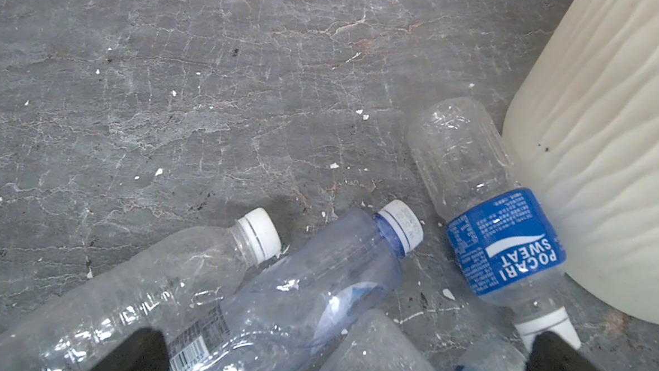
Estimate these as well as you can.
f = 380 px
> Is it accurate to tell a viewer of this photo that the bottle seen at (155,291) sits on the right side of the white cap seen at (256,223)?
No
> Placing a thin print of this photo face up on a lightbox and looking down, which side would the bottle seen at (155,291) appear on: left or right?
Left
